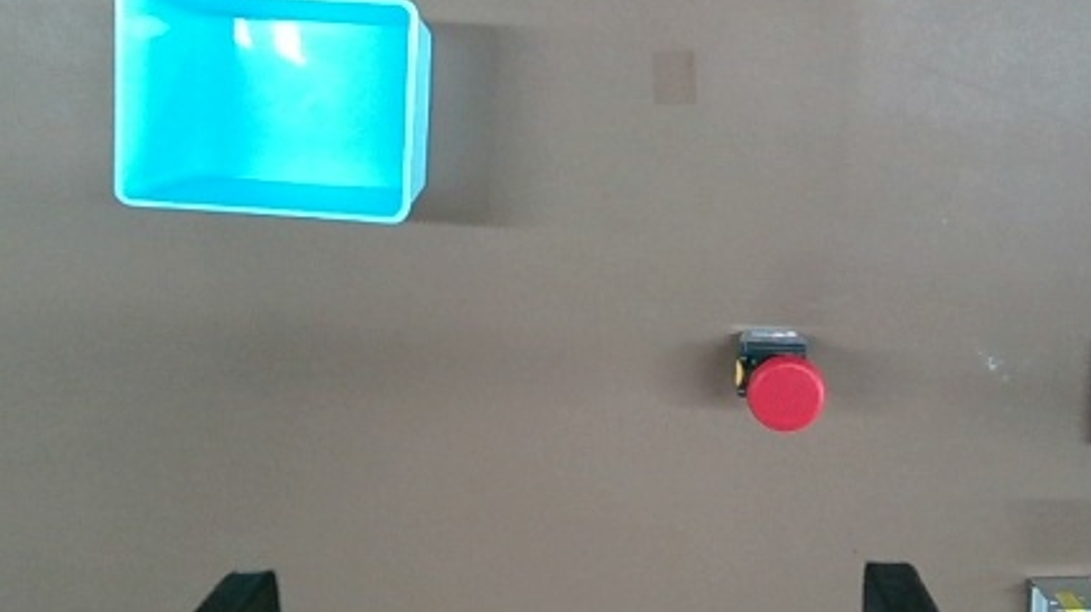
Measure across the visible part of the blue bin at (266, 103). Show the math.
Real size ≈ 15.2 cm
Edges: (116, 92), (427, 113)
Apparent size = √((427 - 116)² + (113 - 92)²) = 312 px
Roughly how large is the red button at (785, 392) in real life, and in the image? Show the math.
Real size ≈ 3.8 cm
Edges: (748, 392), (824, 392)
Apparent size = 824 - 748 = 76 px
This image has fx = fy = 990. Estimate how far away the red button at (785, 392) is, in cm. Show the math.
Depth = focal length · real size / apparent size = 990 · 3.8 / 76 = 49.5 cm
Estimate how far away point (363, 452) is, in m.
0.57
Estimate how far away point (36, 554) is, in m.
0.57
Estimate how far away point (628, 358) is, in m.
0.57
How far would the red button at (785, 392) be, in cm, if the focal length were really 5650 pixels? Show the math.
Depth = focal length · real size / apparent size = 5650 · 3.8 / 76 = 282.5 cm
